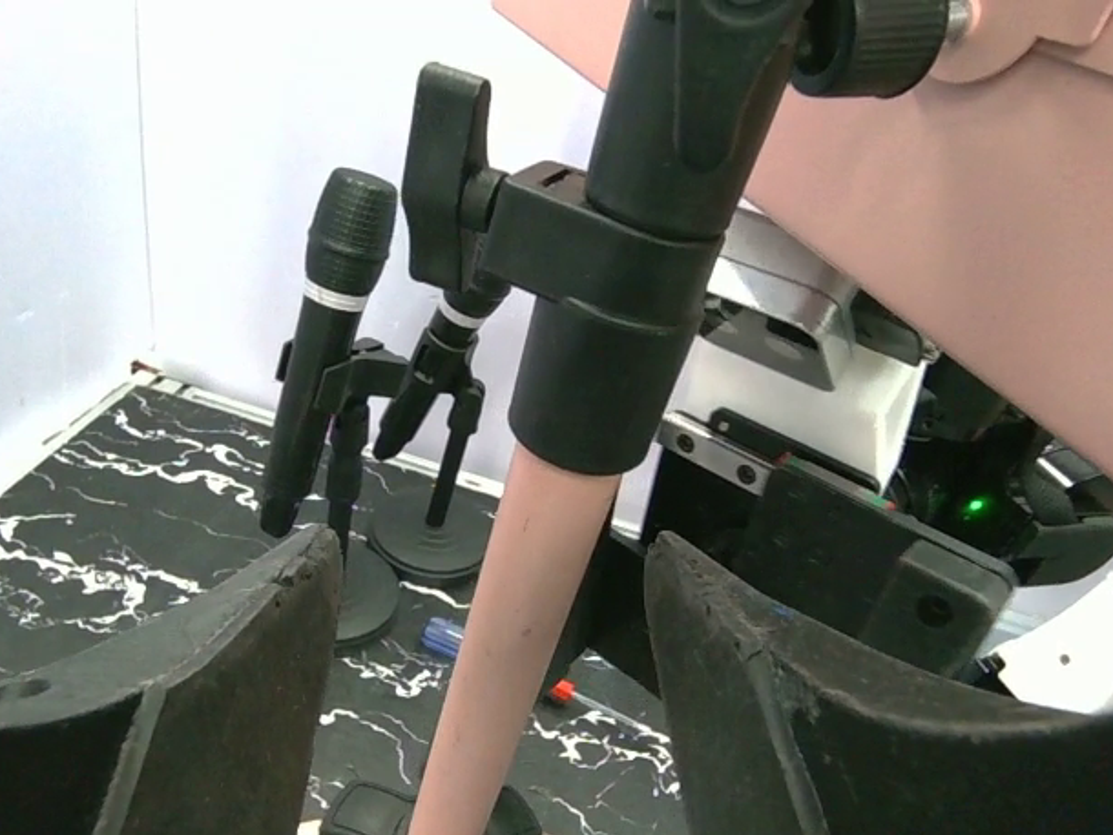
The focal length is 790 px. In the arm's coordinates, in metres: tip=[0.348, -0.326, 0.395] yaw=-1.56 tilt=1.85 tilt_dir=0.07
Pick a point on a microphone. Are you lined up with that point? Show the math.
Microphone: pixel (358, 205)
Where the gripper would land if it went straight down: below the image
Gap right in the image ≈ -0.064 m
Gap up in the image ≈ 0.297 m
Image right, in the arm's axes = (cos(yaw), sin(yaw)) = (cos(-1.56), sin(-1.56)) = (0.011, -1.000)
Image up, in the arm's axes = (-sin(yaw), cos(yaw)) = (1.000, 0.011)
Move = gap right × image right + gap up × image up = -0.064 × (0.011, -1.000) + 0.297 × (1.000, 0.011) = (0.296, 0.067) m
New position = tip + move = (0.348, -0.326) + (0.296, 0.067) = (0.644, -0.259) m
Distance to move = √(0.296² + 0.067²) = 0.303 m
Lined up (within 0.02 m)? 0.303 ≥ 0.02, so no
